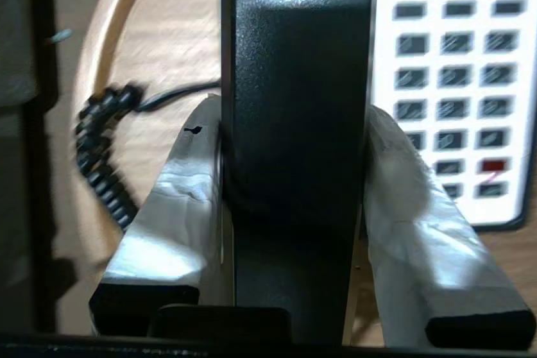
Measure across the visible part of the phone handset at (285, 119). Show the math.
Physical size ≈ 4.0 cm
Edge pixels: (221, 119), (366, 119)
Size in pixels = 366 − 221 = 145 px
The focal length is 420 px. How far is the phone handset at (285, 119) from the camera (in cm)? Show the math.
Depth = focal length × physical size ÷ size in pixels = 420 × 4.0 ÷ 145 = 11.6 cm
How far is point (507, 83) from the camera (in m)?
0.191
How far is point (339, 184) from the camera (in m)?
0.118
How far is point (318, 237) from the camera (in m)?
0.121
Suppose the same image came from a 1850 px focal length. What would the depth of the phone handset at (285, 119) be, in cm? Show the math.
Depth = focal length × physical size ÷ size in pixels = 1850 × 4.0 ÷ 145 = 51.0 cm
